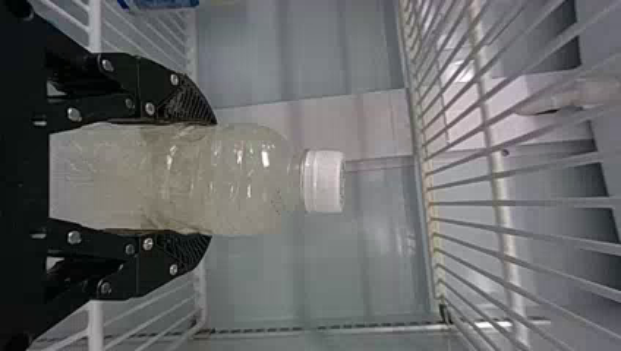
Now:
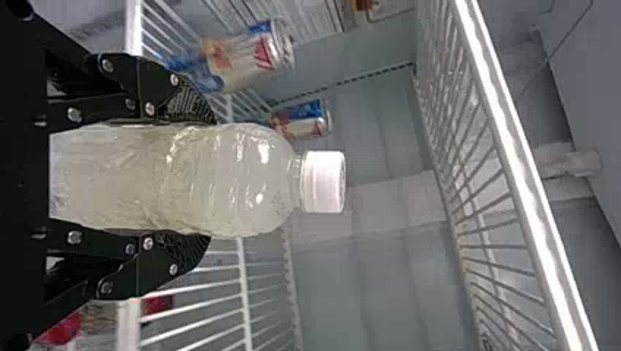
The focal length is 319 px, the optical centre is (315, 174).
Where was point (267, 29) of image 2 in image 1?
out of view
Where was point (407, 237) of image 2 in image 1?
[360, 173]
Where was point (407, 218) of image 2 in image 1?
[364, 148]
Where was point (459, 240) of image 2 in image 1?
[426, 181]
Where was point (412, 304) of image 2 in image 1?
[356, 258]
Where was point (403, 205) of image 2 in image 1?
[360, 130]
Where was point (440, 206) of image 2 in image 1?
[407, 136]
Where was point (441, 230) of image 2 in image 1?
[405, 167]
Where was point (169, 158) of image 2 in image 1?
moved
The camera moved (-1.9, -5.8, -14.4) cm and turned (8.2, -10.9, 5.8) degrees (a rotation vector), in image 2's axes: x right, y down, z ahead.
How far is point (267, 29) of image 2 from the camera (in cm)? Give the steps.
Same point in image 1: out of view, so can't triangulate
Depth by eye ≈ 28.1 cm
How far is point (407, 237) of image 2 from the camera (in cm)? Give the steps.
Same point in image 1: (360, 173)
Lens distortion: small
With the camera's turn undone = (360, 173) rotated by (-8.2, 10.9, -5.8) degrees = (427, 212)
Shift in y = 212 - 237 = -25 px
Pixels from centre = 212 - 174 = 38 px
Depth = (focal length * move down - pixels from centre * move ahead) / shift = (319 * (-5.8) - 38 * (-14.4)) / (-25) = (-1850.2 - (-547.2)) / (-25) = -1303 / (-25) = 52.1 cm
